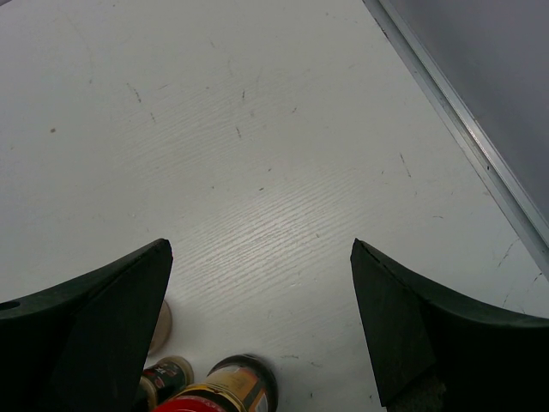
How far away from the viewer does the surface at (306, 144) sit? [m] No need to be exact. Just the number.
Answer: 0.34
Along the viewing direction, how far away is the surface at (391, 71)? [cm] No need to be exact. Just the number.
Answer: 35
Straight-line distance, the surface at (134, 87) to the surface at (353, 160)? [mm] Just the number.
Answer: 267
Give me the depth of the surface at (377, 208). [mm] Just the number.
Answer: 320
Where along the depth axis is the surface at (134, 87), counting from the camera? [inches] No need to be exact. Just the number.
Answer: 15
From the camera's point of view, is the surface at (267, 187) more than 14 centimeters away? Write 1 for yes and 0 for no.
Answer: 1
